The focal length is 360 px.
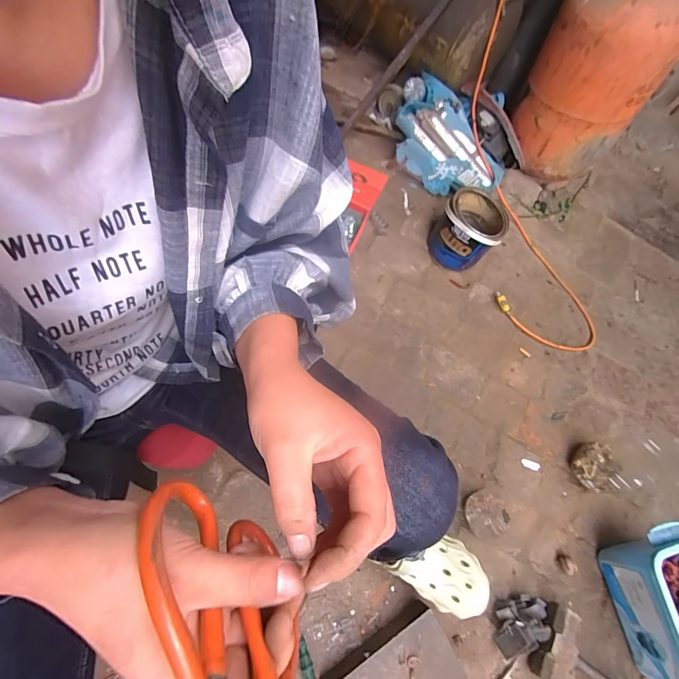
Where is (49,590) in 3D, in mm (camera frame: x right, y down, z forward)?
(-126, 109, 156)

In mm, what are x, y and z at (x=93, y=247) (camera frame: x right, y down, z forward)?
(-148, -55, 217)

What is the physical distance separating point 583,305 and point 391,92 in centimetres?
91.1

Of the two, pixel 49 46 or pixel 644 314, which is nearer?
pixel 49 46

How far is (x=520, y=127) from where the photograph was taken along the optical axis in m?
1.091

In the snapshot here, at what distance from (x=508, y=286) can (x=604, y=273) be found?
0.358 metres

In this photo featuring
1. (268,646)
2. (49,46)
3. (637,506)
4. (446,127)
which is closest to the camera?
(49,46)

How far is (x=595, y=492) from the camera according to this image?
79.9 centimetres

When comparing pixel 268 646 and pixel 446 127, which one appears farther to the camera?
pixel 446 127

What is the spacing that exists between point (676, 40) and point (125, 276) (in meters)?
1.270

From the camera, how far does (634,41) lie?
83.5cm

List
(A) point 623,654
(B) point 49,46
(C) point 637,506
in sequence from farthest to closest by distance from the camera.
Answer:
(C) point 637,506
(A) point 623,654
(B) point 49,46

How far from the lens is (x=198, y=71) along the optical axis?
0.164 metres

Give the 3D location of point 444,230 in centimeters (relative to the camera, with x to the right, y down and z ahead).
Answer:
(27.2, -28.5, 93.8)

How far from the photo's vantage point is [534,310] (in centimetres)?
99.8

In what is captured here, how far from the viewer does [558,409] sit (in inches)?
34.61

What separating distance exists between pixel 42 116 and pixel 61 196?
0.049 meters

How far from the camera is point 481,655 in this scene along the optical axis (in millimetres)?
648

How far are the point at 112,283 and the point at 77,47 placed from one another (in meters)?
0.129

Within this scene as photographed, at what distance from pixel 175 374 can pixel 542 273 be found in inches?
41.11

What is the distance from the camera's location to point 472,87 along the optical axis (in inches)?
41.51

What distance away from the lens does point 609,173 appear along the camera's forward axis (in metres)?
1.274
